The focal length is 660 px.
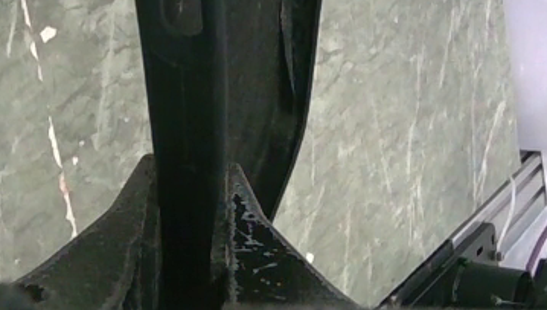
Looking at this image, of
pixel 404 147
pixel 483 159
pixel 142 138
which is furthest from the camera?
pixel 483 159

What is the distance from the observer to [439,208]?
24.54 inches

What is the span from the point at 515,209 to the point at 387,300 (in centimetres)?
30.0

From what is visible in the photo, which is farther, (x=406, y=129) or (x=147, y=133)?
(x=406, y=129)

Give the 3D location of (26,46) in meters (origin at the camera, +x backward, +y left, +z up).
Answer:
(-0.284, 0.111, 0.048)

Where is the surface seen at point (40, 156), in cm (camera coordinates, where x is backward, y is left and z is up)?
(-29.3, 10.6, -0.1)

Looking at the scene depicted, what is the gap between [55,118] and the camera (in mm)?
297

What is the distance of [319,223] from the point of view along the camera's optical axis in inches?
18.45

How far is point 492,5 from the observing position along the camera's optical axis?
724mm

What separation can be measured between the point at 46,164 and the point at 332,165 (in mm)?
236

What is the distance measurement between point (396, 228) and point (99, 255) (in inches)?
19.09

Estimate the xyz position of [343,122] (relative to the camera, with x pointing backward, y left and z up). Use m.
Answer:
(-0.489, -0.051, 0.024)

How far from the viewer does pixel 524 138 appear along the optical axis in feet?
2.767

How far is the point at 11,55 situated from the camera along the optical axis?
10.94 inches

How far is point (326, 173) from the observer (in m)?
0.474

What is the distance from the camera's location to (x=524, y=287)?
0.585 m

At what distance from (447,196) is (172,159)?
56.7cm

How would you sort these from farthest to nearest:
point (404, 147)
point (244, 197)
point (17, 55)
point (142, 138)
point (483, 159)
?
point (483, 159) > point (404, 147) > point (142, 138) > point (17, 55) > point (244, 197)

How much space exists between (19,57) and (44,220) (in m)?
0.075

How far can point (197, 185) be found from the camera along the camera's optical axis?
3.92 inches

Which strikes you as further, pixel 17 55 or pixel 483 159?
pixel 483 159

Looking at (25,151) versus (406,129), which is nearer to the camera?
(25,151)

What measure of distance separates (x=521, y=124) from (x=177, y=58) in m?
0.822
